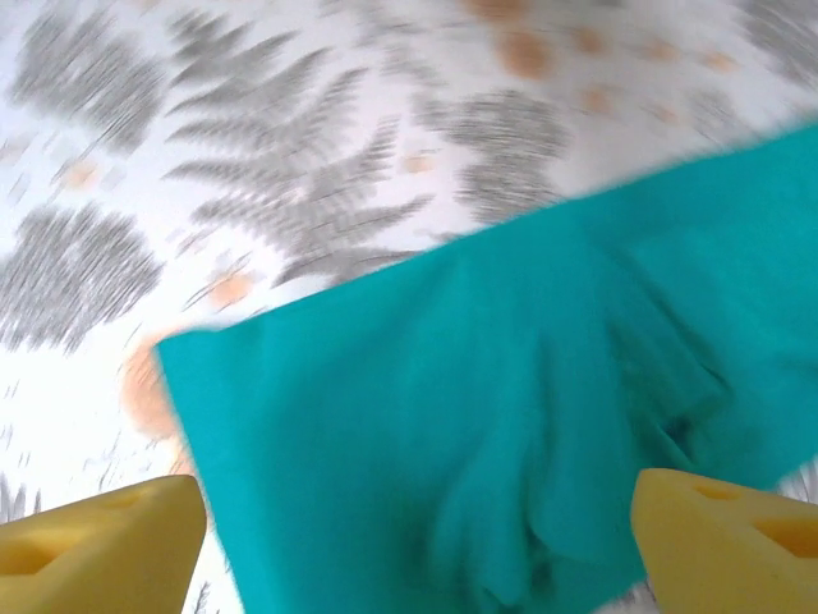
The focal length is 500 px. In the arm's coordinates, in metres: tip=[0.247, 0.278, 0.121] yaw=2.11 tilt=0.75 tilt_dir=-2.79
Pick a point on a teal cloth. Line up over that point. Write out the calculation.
Teal cloth: at (422, 438)
Spot straight below the gripper: (372, 478)
Error right in the picture ~ 0.019 m
Error up in the picture ~ 0.014 m
Picture right, in the arm's axes = (cos(yaw), sin(yaw)) = (cos(2.11), sin(2.11)) = (-0.513, 0.858)
Picture up, in the arm's axes = (-sin(yaw), cos(yaw)) = (-0.858, -0.513)
Move = error right * picture right + error up * picture up = 0.019 * (-0.513, 0.858) + 0.014 * (-0.858, -0.513) = (-0.022, 0.009) m
Goal = tip + move = (0.247, 0.278) + (-0.022, 0.009) = (0.225, 0.287) m
Length of the move = sqrt((-0.022)**2 + 0.009**2) = 0.024 m
Already lined up (within 0.02 m)? 0.024 >= 0.02, so no
